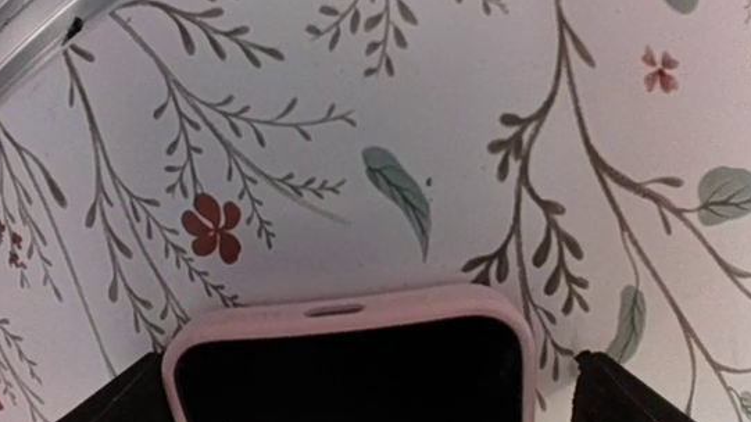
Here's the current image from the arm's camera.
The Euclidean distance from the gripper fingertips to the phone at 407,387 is 0.5 in.
